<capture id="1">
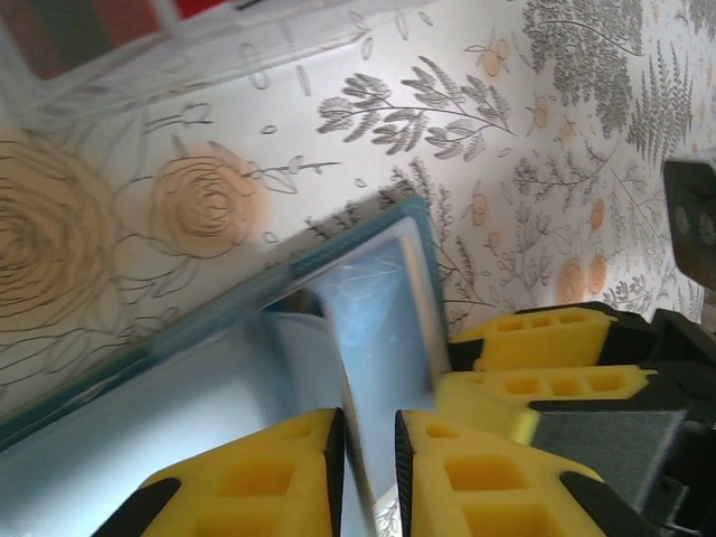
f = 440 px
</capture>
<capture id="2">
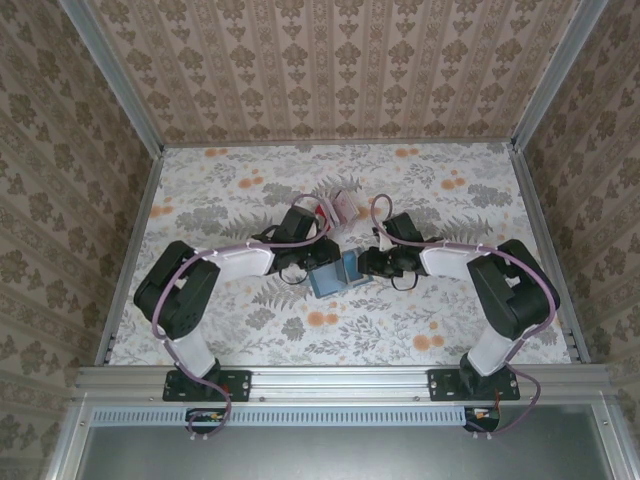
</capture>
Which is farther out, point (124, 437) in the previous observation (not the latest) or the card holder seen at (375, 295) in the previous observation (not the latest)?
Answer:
The card holder seen at (375, 295) in the previous observation (not the latest).
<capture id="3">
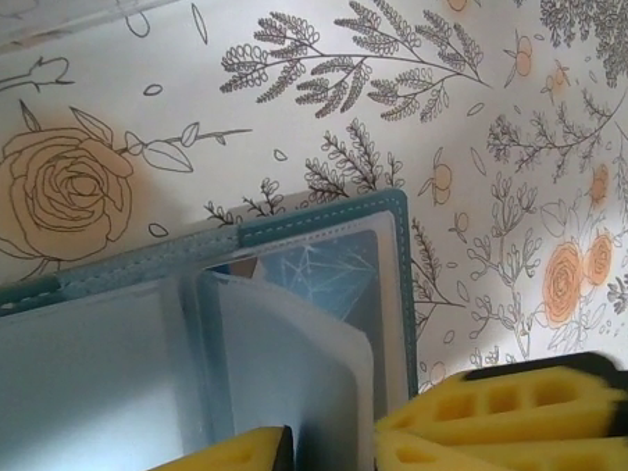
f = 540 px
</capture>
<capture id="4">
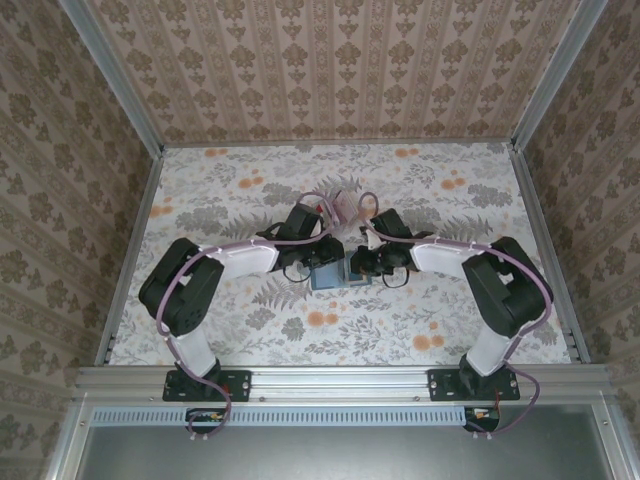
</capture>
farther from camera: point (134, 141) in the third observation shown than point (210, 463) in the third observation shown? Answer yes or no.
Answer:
Yes.
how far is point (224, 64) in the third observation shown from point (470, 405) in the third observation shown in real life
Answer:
103 millimeters.
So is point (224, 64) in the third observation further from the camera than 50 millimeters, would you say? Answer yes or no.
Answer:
Yes.
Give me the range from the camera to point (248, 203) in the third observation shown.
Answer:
134 millimeters.
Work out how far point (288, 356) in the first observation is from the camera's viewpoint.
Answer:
130 millimeters.
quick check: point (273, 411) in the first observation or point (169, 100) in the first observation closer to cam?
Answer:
Point (169, 100) in the first observation.
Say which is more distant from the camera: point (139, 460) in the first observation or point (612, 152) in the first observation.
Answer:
Point (612, 152) in the first observation.
